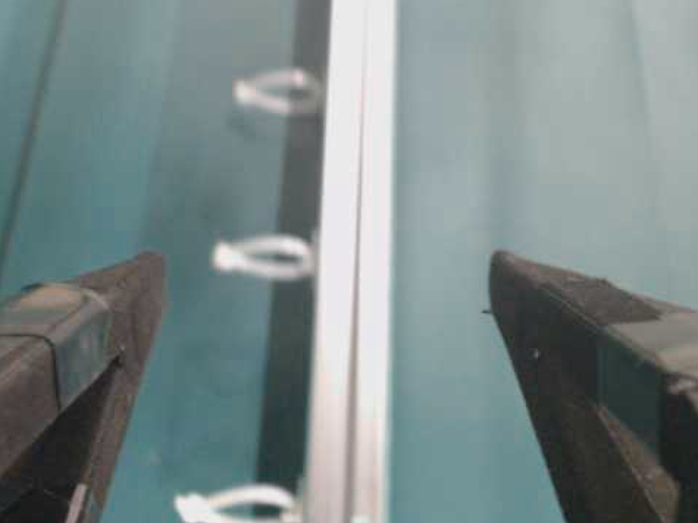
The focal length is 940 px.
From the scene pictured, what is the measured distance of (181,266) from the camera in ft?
1.46

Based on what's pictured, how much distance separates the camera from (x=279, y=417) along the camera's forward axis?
0.42 m

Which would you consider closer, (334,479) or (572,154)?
(334,479)

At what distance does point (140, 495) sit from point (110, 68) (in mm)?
225

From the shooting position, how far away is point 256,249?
1.486ft

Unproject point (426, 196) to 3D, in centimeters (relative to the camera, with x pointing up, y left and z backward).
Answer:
(3.3, -4.0, -47.6)

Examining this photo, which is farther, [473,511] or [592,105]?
[592,105]

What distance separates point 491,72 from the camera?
0.52m

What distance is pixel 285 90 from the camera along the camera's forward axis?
1.625 feet

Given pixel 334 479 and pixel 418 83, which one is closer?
pixel 334 479

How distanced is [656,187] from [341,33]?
18.3 cm

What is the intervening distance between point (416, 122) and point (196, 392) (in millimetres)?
185

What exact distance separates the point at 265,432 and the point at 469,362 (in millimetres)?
100

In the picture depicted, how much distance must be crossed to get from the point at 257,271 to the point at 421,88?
141 mm

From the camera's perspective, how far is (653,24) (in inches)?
21.36

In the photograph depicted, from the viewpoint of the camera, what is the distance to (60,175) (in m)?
0.46

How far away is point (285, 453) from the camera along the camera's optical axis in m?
0.41

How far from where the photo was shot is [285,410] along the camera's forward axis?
1.378ft

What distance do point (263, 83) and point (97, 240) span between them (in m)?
0.12

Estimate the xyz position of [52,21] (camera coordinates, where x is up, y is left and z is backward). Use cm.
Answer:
(13.0, 16.1, -49.8)

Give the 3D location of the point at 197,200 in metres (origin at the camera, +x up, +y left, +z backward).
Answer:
(0.030, 0.075, -0.461)
